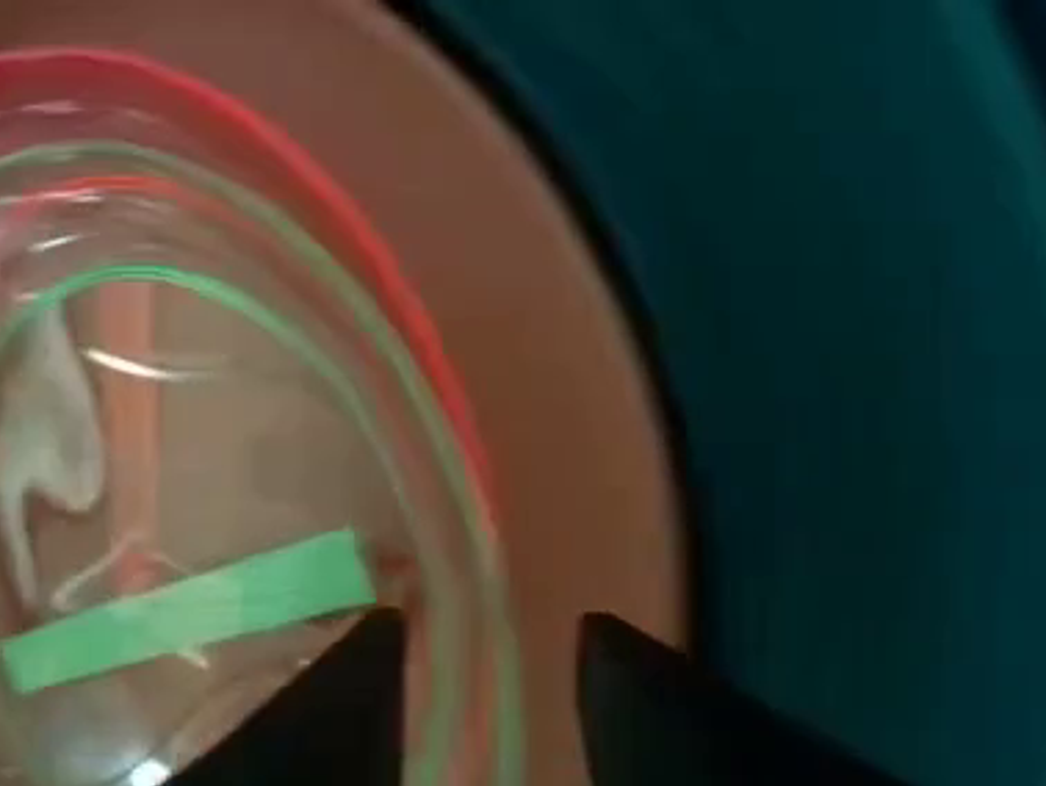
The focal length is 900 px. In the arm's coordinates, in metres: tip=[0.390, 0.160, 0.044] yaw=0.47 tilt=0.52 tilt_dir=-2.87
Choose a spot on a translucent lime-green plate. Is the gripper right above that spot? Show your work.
Translucent lime-green plate: pixel (172, 599)
Where the gripper would land: (595, 589)
Gap right in the picture ≈ -0.075 m
Gap up in the picture ≈ -0.010 m
Picture right, in the arm's axes = (cos(yaw), sin(yaw)) = (cos(0.47), sin(0.47)) = (0.892, 0.453)
Picture up, in the arm's axes = (-sin(yaw), cos(yaw)) = (-0.453, 0.892)
Move = gap right · picture right + gap up · picture up = -0.075 · (0.892, 0.453) + (-0.010) · (-0.453, 0.892) = (-0.062, -0.043) m
Target = tip + move = (0.390, 0.160) + (-0.062, -0.043) = (0.328, 0.117) m
Distance to move = √((-0.062)² + (-0.043)²) = 0.075 m
Lined up (within 0.02 m)? 0.075 ≥ 0.02, so no
